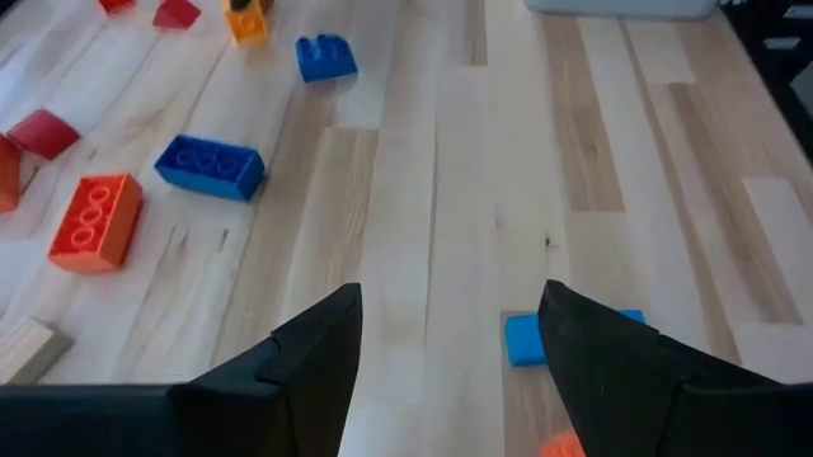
Could you tell me whether the blue-topped block at column 210, row 166 would fit into a gap 0.019 metres wide?
Answer: no
What is the longest dimension of the blue-topped block at column 210, row 166?
Answer: 0.070 metres
Nearer to camera: the red block at column 43, row 135, or the blue brick at column 524, row 338?
Answer: the blue brick
